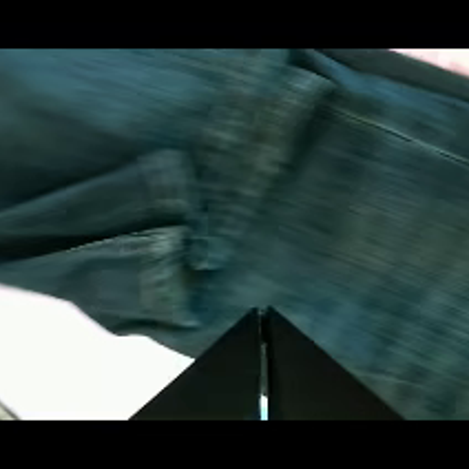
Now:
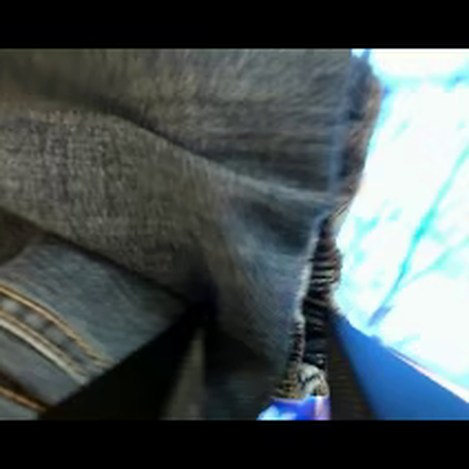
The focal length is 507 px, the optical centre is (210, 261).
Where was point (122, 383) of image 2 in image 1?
on the gripper
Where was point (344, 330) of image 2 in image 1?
on the gripper
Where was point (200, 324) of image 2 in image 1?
on the gripper
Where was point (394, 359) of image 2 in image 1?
on the gripper
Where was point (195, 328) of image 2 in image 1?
on the gripper
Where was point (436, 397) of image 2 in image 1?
on the gripper
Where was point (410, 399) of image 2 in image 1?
on the gripper
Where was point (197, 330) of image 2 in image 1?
on the gripper
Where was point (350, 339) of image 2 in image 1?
on the gripper
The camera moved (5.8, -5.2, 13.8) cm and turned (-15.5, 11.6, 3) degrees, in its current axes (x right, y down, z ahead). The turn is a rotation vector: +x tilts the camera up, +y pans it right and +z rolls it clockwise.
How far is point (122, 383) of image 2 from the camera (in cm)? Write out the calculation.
In image 1: it moves with the camera, so can't triangulate
Depth ≈ 11.1 cm
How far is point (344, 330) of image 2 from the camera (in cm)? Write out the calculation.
In image 1: it moves with the camera, so can't triangulate
Depth ≈ 13.9 cm
